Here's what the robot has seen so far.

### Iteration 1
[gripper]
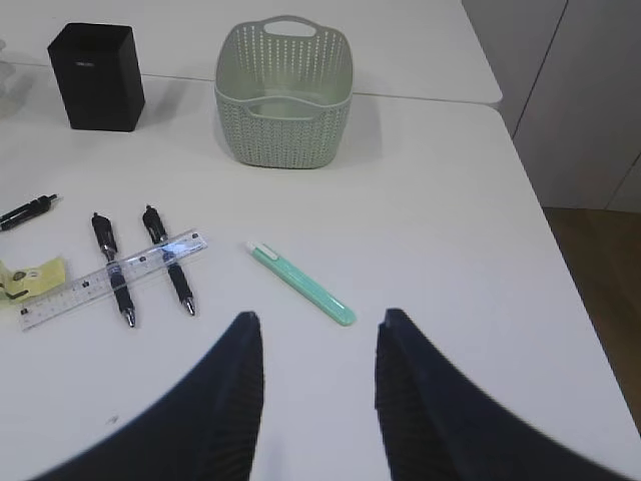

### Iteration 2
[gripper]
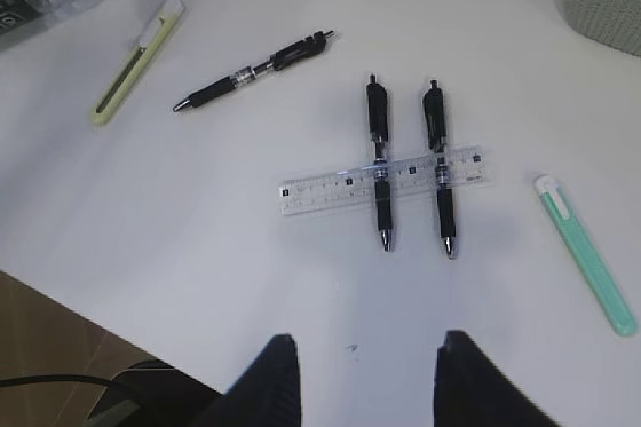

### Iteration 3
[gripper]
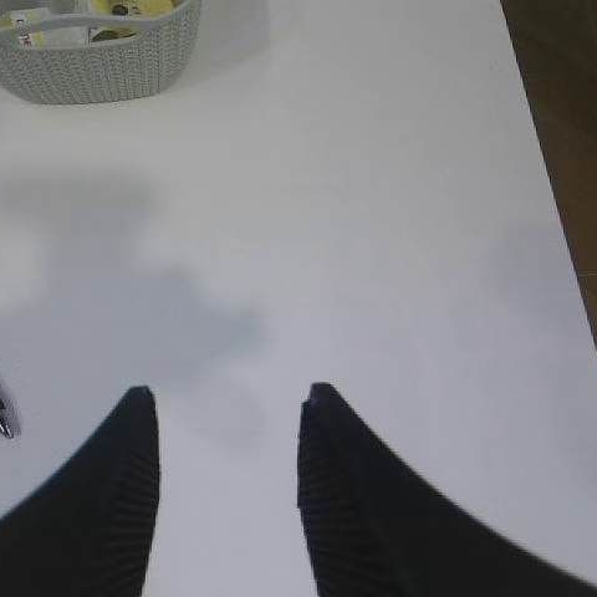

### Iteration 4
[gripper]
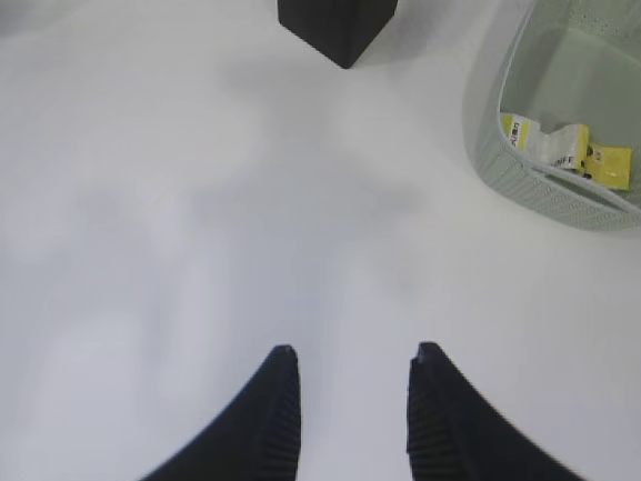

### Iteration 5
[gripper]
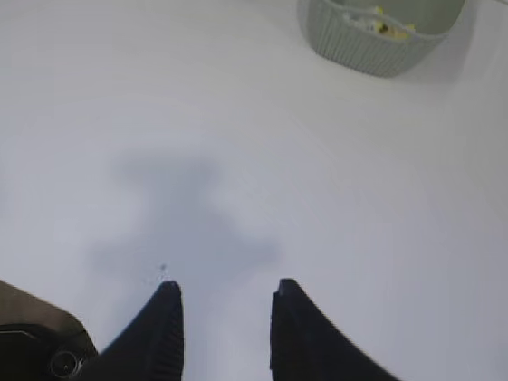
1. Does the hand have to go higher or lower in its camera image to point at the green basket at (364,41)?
up
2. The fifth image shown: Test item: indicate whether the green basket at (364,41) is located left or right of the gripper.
right
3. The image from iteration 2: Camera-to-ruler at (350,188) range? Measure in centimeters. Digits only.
43.9
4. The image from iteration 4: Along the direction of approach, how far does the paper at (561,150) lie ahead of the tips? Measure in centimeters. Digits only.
32.4
